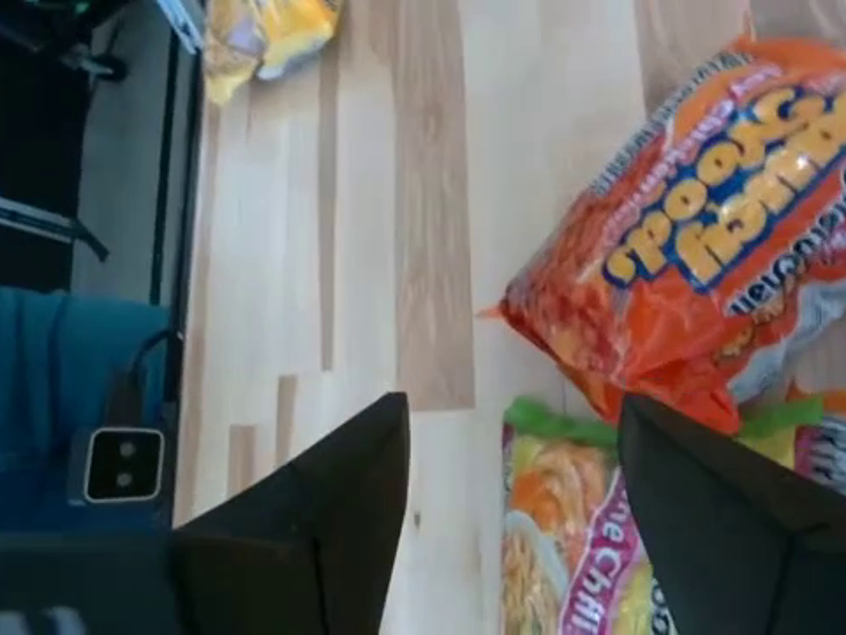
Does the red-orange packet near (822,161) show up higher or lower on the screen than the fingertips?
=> higher
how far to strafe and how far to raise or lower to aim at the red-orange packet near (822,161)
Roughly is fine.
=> 8 cm right, 4 cm up
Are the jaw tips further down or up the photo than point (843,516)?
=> up
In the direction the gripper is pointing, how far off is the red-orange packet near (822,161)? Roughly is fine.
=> 5 cm
